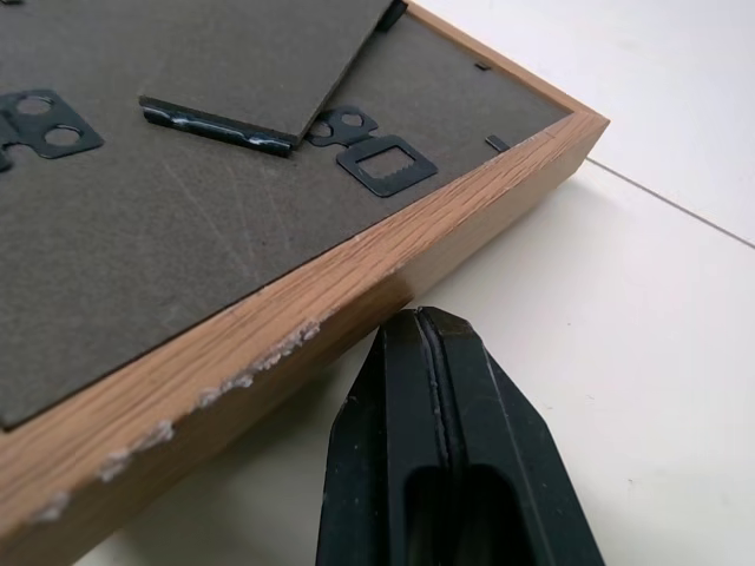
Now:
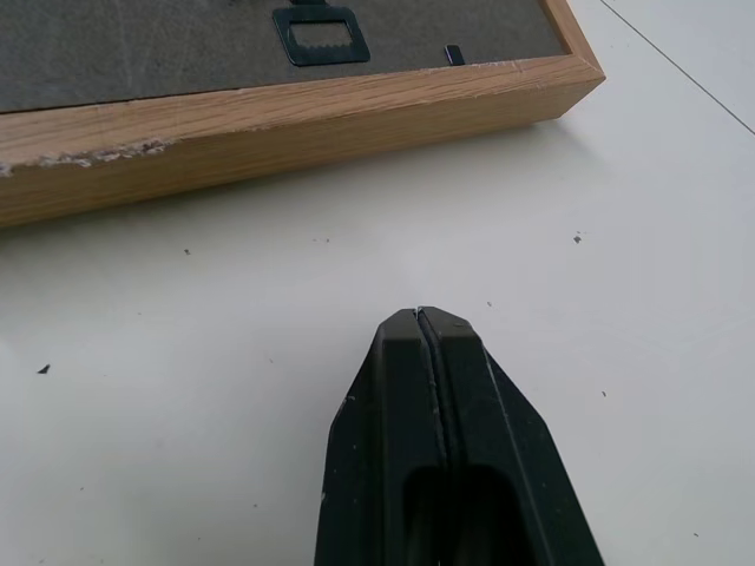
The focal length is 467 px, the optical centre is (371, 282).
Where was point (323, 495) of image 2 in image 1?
on the gripper
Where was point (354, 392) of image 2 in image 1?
on the gripper
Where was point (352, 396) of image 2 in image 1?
on the gripper
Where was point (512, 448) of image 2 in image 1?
on the gripper
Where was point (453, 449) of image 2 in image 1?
on the gripper
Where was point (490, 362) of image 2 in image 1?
on the gripper
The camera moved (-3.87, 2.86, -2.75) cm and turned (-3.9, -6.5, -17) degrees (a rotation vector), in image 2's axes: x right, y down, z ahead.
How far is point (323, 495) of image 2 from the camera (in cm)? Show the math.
Match in image 1: it moves with the camera, so can't triangulate
Depth ~ 5.8 cm
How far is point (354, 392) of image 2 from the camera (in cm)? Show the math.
Match in image 1: it moves with the camera, so can't triangulate
Depth ~ 7.3 cm
